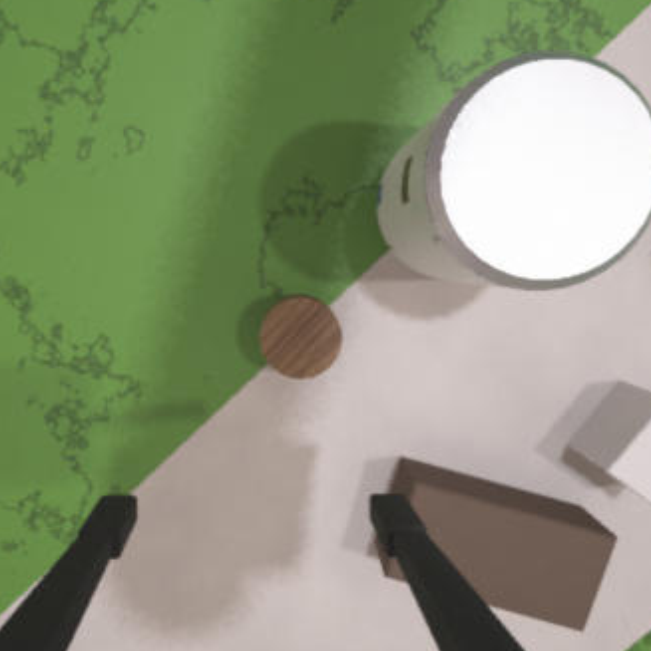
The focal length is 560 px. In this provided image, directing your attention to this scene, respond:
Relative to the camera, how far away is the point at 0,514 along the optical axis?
295 millimetres

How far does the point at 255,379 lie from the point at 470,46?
19.6cm

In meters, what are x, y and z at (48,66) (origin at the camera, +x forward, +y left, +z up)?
(0.268, 0.140, 0.131)

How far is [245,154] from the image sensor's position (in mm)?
280

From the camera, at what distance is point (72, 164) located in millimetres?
275

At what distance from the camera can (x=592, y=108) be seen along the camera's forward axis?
7.06 inches

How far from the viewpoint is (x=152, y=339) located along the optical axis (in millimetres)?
288

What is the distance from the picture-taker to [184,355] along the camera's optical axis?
291 mm

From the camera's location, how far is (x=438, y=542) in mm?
272

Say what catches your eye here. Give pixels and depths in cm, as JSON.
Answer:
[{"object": "block", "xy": [508, 542], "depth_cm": 27.4}, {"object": "can", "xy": [526, 176], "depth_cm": 18.0}, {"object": "cylinder", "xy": [301, 337], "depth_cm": 26.8}]

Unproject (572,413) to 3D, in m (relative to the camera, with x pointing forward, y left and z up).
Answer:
(0.307, -0.126, -0.045)

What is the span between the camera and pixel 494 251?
0.183 m
